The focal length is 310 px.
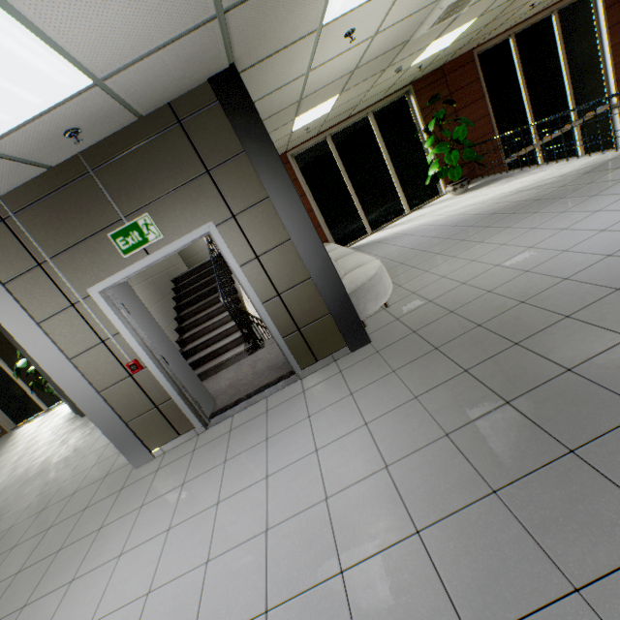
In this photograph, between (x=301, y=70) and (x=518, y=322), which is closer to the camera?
(x=518, y=322)

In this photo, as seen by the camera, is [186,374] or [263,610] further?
[186,374]

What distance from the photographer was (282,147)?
8.03 metres

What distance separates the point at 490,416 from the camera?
2.23 metres

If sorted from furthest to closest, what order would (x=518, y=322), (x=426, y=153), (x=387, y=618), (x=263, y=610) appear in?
(x=426, y=153) → (x=518, y=322) → (x=263, y=610) → (x=387, y=618)

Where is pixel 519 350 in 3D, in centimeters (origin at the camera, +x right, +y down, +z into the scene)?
(179, 34, 264)

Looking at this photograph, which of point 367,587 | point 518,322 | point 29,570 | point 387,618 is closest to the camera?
point 387,618

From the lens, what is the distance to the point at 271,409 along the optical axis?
12.1ft

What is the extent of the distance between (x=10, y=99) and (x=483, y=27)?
30.2 ft

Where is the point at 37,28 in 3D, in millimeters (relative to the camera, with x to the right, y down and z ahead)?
(-1433, -1479, 1629)

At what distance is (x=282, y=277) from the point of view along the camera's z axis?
360 centimetres

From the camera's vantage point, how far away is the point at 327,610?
167 centimetres

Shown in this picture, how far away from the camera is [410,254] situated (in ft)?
20.6

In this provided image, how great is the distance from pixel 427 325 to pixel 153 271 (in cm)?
602

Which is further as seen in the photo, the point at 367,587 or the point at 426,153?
the point at 426,153

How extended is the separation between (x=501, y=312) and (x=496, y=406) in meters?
1.31

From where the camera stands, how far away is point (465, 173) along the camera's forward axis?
31.8ft

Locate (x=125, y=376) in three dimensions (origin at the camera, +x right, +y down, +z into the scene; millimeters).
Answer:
(-2191, 788, 3680)

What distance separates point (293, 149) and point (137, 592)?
30.8 ft

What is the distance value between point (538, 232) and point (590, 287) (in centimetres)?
183

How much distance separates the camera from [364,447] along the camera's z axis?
253 cm

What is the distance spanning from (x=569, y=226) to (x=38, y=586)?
283 inches

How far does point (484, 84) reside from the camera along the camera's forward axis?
905 centimetres
